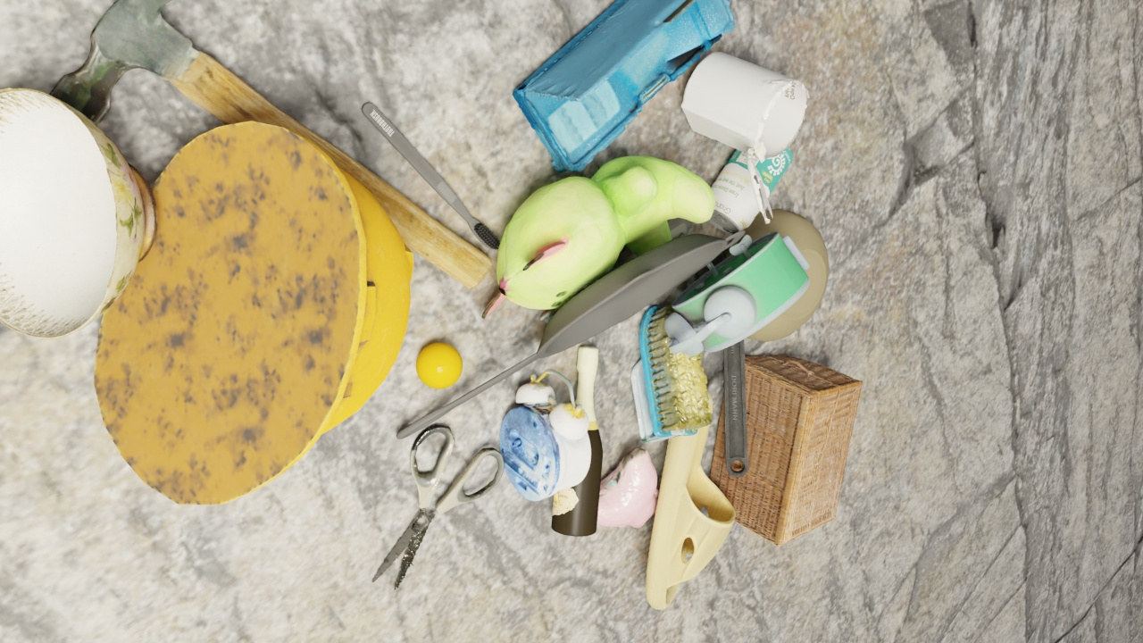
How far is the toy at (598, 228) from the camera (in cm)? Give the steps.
Opposite edges: (484, 312), (707, 183)
Actual span across the line of sight ≈ 22.4 cm
Span in the image = √((707 − 484)² + (312 − 183)²) = 258 px
Focal length ≈ 820 px
Depth = focal length × actual span / span in the image = 820 × 22.4 / 258 = 71.2 cm
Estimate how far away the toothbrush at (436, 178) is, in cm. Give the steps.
Opposite edges: (363, 103), (498, 248)
Actual span across the line of sight ≈ 16.3 cm
Span in the image = √((498 − 363)² + (248 − 103)²) = 198 px
Depth = focal length × actual span / span in the image = 820 × 16.3 / 198 = 67.5 cm
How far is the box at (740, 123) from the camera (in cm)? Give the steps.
Opposite edges: (731, 55), (731, 230)
Actual span across the line of sight ≈ 16.2 cm
Span in the image = 230 − 55 = 175 px
Depth = focal length × actual span / span in the image = 820 × 16.2 / 175 = 75.9 cm
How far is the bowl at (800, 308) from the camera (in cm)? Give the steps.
Opposite edges: (779, 208), (782, 338)
Actual span across the line of sight ≈ 14.5 cm
Span in the image = √((782 − 779)² + (338 − 208)²) = 130 px
Depth = focal length × actual span / span in the image = 820 × 14.5 / 130 = 91.5 cm
